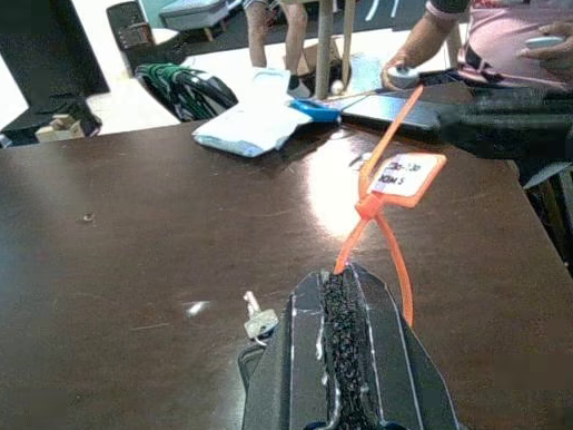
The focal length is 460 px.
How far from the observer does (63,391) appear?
12.73 inches

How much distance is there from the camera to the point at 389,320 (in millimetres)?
82

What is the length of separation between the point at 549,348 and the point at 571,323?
2.7cm

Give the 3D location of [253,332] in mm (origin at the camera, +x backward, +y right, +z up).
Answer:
(-332, -25, -87)

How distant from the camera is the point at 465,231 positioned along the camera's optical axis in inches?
15.06

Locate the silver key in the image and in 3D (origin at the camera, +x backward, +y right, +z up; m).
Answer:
[259,321], at (-0.340, -0.020, -0.081)

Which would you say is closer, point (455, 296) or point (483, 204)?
point (455, 296)

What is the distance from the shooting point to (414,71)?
1035 mm

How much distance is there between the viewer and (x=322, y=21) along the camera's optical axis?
4.531ft

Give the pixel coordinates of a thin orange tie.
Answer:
(392,174)

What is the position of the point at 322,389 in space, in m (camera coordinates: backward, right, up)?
(-0.071, 0.006, -0.028)

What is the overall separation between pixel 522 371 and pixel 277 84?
464mm

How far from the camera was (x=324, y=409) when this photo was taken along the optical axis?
68 millimetres

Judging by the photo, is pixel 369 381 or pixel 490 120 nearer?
pixel 369 381

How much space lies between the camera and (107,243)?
478mm

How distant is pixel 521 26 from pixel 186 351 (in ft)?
3.041

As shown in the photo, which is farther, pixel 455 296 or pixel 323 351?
pixel 455 296

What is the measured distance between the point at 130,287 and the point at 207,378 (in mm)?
140

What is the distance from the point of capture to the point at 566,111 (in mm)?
182
